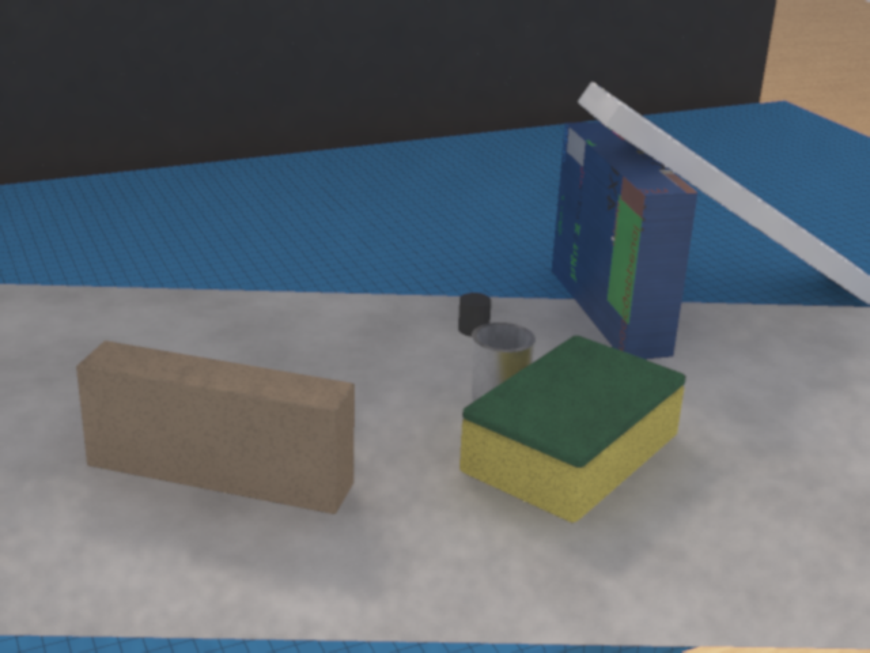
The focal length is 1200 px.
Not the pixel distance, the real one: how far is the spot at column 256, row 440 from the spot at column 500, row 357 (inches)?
6.2
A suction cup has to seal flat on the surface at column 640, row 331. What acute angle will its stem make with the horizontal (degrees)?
0
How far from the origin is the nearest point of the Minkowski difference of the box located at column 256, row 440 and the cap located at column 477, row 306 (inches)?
7.2
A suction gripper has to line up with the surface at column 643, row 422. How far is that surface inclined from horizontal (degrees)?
88
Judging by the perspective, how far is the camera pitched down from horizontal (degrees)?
27
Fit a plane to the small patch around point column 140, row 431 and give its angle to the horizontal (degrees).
90
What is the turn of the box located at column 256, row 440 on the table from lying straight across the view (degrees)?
15
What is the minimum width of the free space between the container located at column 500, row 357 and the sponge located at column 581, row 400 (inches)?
0.3
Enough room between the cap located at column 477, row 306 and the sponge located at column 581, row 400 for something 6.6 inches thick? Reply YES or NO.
NO.
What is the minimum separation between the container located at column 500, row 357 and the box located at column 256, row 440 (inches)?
4.1
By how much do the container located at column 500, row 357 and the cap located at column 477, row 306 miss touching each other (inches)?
2.4
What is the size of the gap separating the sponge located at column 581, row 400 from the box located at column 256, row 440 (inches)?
2.3
